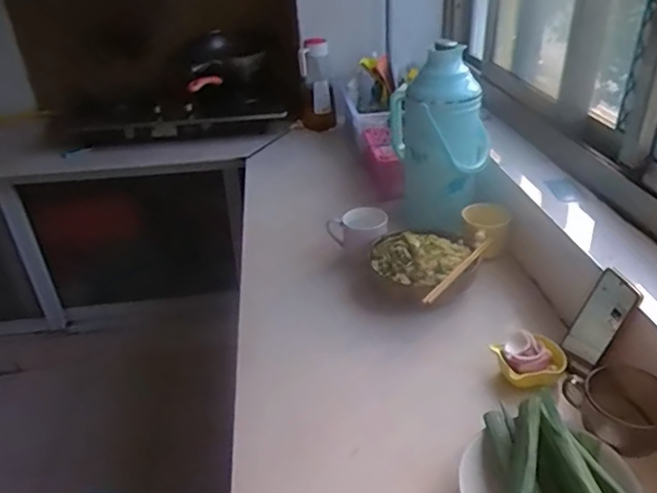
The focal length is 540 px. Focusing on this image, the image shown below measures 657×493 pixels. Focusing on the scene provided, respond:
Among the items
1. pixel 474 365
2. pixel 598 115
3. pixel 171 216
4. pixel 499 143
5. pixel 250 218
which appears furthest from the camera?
pixel 171 216

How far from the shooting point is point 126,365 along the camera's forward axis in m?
1.986

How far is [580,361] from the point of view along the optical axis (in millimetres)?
762

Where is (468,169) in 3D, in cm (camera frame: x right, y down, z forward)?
(29.1, -15.9, 110.2)

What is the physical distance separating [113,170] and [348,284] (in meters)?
0.966

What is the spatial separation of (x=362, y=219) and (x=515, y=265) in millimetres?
315

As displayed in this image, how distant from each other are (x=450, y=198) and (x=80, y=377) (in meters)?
1.524

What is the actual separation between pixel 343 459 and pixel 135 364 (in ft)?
4.807

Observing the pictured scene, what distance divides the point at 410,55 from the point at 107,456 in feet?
5.854

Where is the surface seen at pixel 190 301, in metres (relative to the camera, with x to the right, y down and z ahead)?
(-0.487, 0.197, 1.953)

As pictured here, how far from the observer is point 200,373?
204.4cm

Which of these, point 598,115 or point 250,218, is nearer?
point 598,115

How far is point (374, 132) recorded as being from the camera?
142.5cm

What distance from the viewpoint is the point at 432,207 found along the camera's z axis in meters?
1.126

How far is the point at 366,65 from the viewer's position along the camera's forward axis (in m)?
1.638

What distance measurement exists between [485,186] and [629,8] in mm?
413

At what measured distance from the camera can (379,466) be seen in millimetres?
703

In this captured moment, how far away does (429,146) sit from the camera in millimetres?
1088

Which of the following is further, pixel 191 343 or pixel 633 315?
pixel 191 343

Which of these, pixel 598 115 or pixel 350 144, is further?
pixel 350 144

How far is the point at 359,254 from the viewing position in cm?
105.0

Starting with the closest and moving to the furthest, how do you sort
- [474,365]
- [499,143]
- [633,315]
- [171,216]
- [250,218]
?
[633,315]
[474,365]
[499,143]
[250,218]
[171,216]

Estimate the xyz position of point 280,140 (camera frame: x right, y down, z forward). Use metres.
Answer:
(-0.152, -0.335, 1.726)
